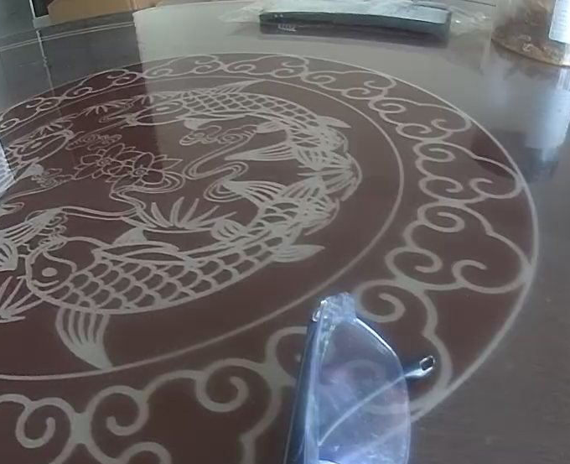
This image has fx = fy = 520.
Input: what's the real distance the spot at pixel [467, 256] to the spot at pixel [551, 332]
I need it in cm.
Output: 4.2 cm
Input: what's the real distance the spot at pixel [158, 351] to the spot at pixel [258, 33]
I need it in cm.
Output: 32.7 cm
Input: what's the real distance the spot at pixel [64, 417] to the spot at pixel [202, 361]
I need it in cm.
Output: 4.4 cm
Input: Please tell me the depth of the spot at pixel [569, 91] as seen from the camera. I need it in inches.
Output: 12.4 in
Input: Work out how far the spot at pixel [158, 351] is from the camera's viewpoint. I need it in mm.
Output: 149 mm
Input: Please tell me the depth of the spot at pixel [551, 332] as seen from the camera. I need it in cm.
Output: 14.6 cm
